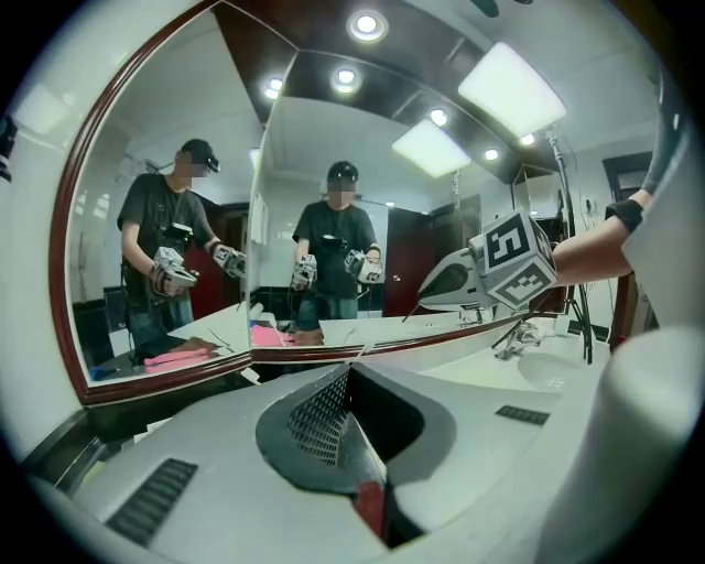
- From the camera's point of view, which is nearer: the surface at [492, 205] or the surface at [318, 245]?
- The surface at [318, 245]
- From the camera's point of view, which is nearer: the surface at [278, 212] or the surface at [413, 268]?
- The surface at [278, 212]
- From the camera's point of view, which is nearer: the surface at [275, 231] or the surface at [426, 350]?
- The surface at [426, 350]
